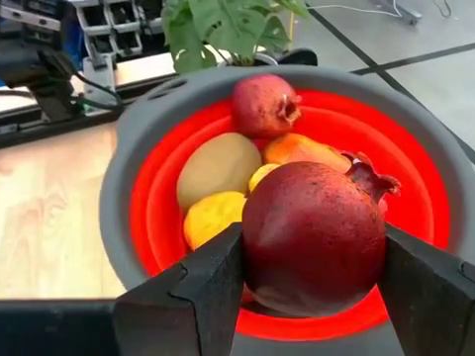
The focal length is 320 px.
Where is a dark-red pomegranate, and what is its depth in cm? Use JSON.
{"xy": [315, 242], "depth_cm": 8.2}
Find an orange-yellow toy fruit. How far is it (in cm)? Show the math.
Pixel: (216, 212)
Edge pixels: (184, 233), (244, 195)
Size in pixels = √((244 − 184)² + (233 − 195)²) = 71 px
Real size ≈ 3.7 cm
Distance = focal length × real size ÷ size in pixels = 320 × 3.7 ÷ 71 = 16.7 cm
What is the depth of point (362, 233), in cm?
8.4
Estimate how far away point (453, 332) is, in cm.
6.3
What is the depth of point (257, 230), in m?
0.09
